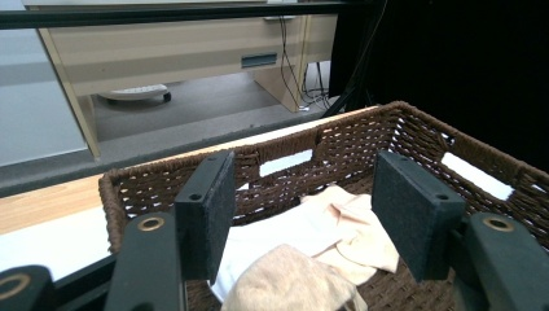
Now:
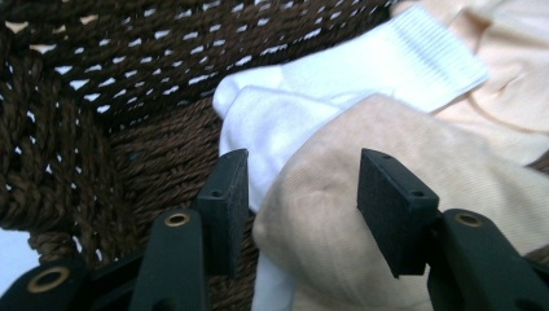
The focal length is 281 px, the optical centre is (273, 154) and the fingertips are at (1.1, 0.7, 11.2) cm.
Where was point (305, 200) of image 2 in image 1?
[247, 291]
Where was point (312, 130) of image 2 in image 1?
[253, 260]
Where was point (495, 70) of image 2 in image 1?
[346, 234]
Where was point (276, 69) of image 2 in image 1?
[238, 227]
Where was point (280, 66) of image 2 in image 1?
[240, 226]
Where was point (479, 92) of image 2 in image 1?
[340, 244]
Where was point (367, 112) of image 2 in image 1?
[278, 252]
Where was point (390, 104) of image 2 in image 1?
[288, 248]
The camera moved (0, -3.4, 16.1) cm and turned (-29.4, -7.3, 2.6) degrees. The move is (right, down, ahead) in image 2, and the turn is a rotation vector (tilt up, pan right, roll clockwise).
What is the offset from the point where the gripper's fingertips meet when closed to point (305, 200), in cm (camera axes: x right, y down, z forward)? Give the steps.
Same point in image 1: (247, 291)
Lens distortion: small
Without the rotation = (247, 291) rotated by (29.4, 7.3, -2.6) degrees = (287, 137)
Shift in y = 137 − 200 = -63 px
Pixels from centre = 137 − 154 = -17 px
Depth = (focal length × move down − pixels from centre × move ahead) ÷ shift = (281 × (-3.4) − (-17) × 16.1) ÷ (-63) = (-955.4 − (-273.7)) ÷ (-63) = -681.7 ÷ (-63) = 10.8 cm
Right of the camera = (x − centre x) × depth ÷ focal length = (305 − 273) × 10.8 ÷ 281 = 1.2 cm
Down from the camera = (y − centre y) × depth ÷ focal length = (200 − 154) × 10.8 ÷ 281 = 1.8 cm
Offset = (right, down, depth) − fingertips = (1.2, 1.8, 10.8) − (1.1, 0.7, 11.2) = (0.1, 1.1, -0.4) cm
Between the fingers? yes
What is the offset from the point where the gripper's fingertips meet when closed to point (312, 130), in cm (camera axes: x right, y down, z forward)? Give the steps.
Same point in image 1: (253, 260)
Lens distortion: small
Without the rotation = (253, 260) rotated by (29.4, 7.3, -2.6) degrees = (291, 111)
Shift in x = 291 − 312 = -21 px
Pixels from centre = 291 − 273 = 18 px
Depth = (focal length × move right − pixels from centre × move ahead) ÷ shift = (281 × 0 − 18 × 16.1) ÷ (-21) = (0 − 289.8) ÷ (-21) = -289.8 ÷ (-21) = 13.8 cm
Right of the camera = (x − centre x) × depth ÷ focal length = (312 − 273) × 13.8 ÷ 281 = 1.9 cm
Down from the camera = (y − centre y) × depth ÷ focal length = (130 − 154) × 13.8 ÷ 281 = -1.2 cm
Offset = (right, down, depth) − fingertips = (1.9, -1.2, 13.8) − (1.1, 0.7, 11.2) = (0.8, -1.9, 2.6) cm
Between the fingers? no
